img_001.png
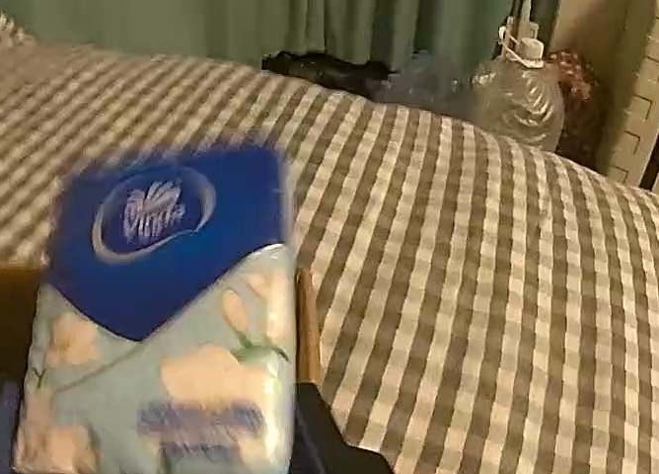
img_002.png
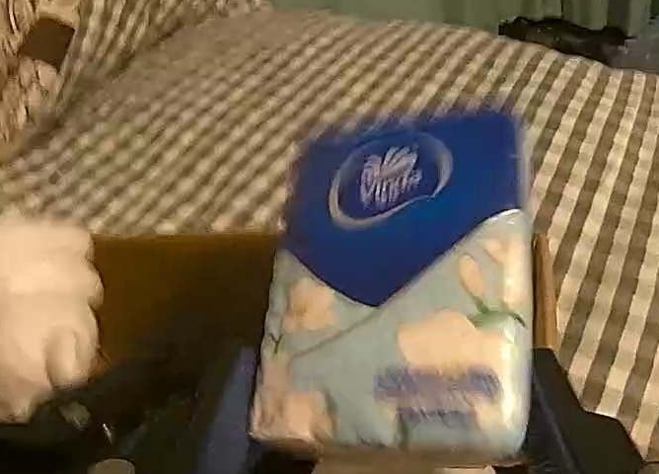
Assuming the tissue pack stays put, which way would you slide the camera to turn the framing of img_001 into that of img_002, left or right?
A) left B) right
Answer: A
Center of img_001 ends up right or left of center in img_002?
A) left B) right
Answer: B
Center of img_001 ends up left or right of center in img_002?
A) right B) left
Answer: A
